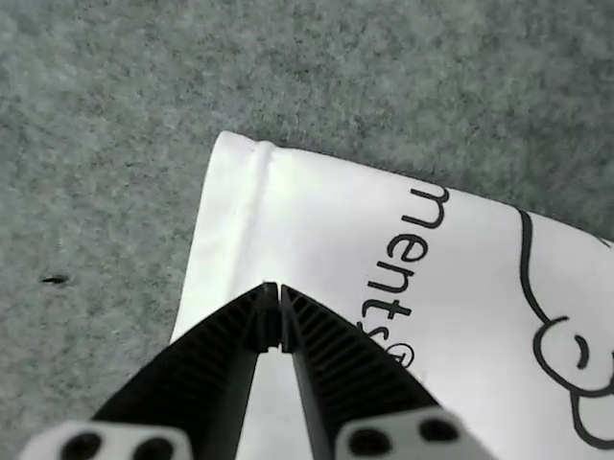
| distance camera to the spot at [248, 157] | 14.3 centimeters |
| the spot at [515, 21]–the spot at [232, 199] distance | 10.7 centimeters |
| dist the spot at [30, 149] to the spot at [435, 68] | 13.6 centimeters |
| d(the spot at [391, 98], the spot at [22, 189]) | 12.8 centimeters |
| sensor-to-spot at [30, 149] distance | 14.6 centimeters |
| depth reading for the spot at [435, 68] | 14.1 centimeters |
